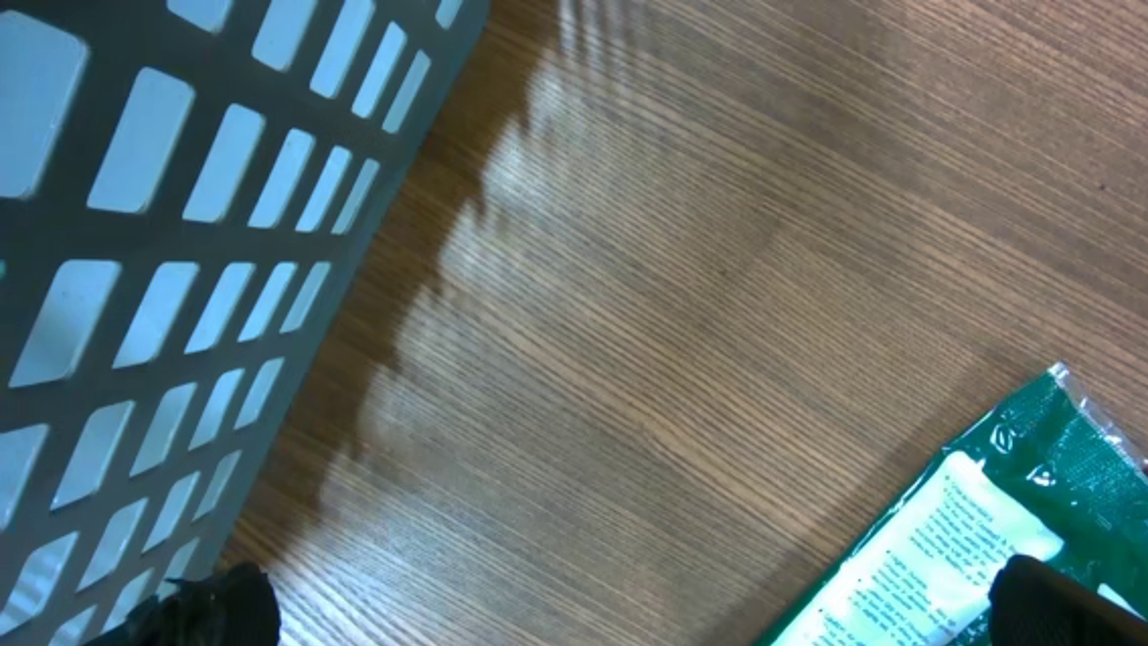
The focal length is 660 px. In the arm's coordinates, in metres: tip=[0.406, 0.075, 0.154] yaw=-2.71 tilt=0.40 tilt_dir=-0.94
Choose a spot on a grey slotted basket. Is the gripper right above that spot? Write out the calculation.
Grey slotted basket: at (217, 120)
Going straight down, the gripper lands at: (682, 424)
Error right in the image ≈ -0.096 m
Error up in the image ≈ 0.083 m
Image right, in the arm's axes = (cos(yaw), sin(yaw)) = (cos(-2.71), sin(-2.71)) = (-0.908, -0.418)
Image up, in the arm's axes = (-sin(yaw), cos(yaw)) = (0.418, -0.908)
Move = error right × image right + error up × image up = -0.096 × (-0.908, -0.418) + 0.083 × (0.418, -0.908) = (0.122, -0.035) m
Goal = tip + move = (0.406, 0.075) + (0.122, -0.035) = (0.528, 0.040) m
Distance to move = √(0.122² + (-0.035)²) = 0.127 m
Lined up (within 0.02 m)? 0.127 ≥ 0.02, so no
